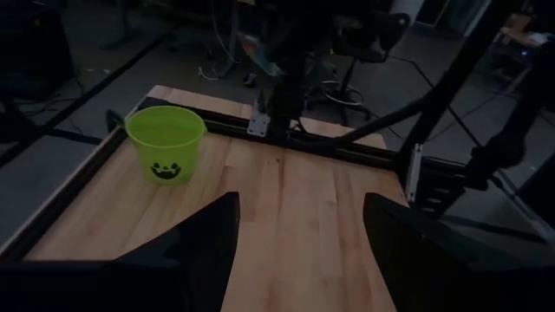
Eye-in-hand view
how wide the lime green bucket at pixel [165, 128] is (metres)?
0.141 metres wide.
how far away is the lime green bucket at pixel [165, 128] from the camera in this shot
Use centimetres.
62.0 centimetres or so.
